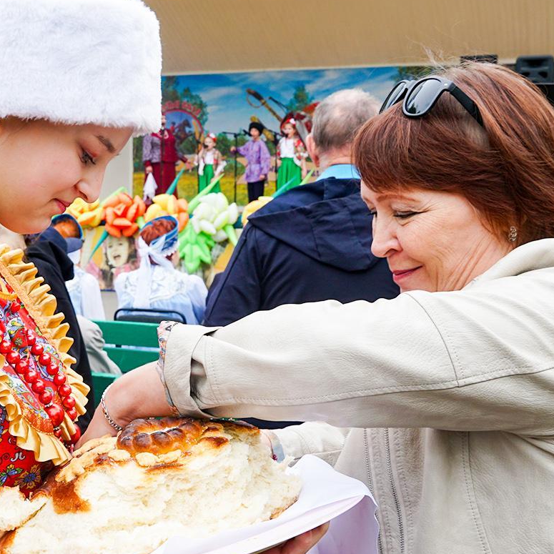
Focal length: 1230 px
Seen from the camera, the white ceramic plate lies at a depth of 1.16 meters.
From the viewpoint of this photo, the white fur fluffy hat @ x=42, y=57 is 1.29 meters away.
The z-distance from the camera to the large round bread loaf is 1.22 meters.
The white ceramic plate @ x=266, y=534 lies at a distance from the large round bread loaf @ x=136, y=500 of about 0.14 meters.
From where the picture was taken, pixel x=479, y=177 is about 1.33 meters away.
From the lens, the sunglasses on head @ x=427, y=96 is about 1.35 meters away.
Relative to the camera, pixel x=201, y=346 sits at a depth of 1.24 meters.
Pixel x=327, y=352 has a depth from the camera of 1.17 meters.
